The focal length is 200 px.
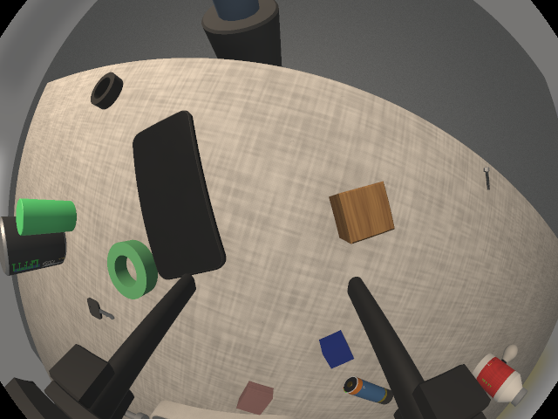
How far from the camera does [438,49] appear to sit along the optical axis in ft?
2.970

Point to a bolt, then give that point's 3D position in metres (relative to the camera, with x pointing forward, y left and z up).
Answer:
(487, 176), at (0.148, -0.248, 0.039)

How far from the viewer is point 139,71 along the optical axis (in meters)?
0.172

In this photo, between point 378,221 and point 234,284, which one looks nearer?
point 378,221

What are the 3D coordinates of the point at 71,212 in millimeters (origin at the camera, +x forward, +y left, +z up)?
(165, 267, -4)

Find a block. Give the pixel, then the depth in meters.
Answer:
[336, 349], 0.138 meters

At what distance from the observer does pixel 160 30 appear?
99.7cm

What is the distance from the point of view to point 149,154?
16.0 cm

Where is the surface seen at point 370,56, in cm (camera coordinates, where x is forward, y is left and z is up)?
(93.2, -57.6, 95.8)

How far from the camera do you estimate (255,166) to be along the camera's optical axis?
0.164 m

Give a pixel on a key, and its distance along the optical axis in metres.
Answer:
[97, 309], 0.168 metres

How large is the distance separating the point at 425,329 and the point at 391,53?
1.510 meters

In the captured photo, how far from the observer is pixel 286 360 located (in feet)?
0.531

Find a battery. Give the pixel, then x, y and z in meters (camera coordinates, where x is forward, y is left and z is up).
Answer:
(367, 390), at (0.139, -0.093, -0.190)

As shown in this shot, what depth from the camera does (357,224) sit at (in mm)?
126

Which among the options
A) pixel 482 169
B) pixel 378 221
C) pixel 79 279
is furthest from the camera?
pixel 79 279

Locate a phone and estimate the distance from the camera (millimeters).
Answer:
(176, 199), 159 millimeters

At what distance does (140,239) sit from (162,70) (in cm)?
19.1

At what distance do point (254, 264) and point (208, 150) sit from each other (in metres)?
0.105

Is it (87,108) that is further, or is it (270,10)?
(87,108)

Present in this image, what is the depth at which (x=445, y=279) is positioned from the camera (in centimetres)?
15.6

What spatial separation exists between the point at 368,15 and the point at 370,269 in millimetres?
1806
